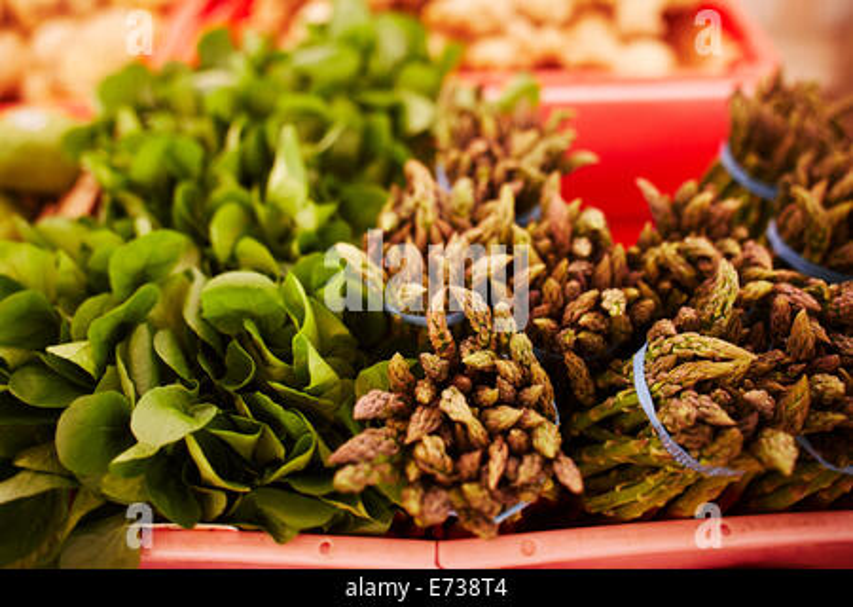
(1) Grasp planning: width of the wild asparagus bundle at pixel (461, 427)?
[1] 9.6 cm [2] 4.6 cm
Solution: 1
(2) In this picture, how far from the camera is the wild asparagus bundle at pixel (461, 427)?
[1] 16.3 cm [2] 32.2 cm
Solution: 2
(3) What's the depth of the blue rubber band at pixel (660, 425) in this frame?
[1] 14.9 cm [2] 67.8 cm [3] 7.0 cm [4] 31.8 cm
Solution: 4
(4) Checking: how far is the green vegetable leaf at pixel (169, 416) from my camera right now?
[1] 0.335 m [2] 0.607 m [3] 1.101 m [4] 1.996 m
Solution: 1
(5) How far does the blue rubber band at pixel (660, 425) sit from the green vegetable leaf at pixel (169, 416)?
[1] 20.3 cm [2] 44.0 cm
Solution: 1
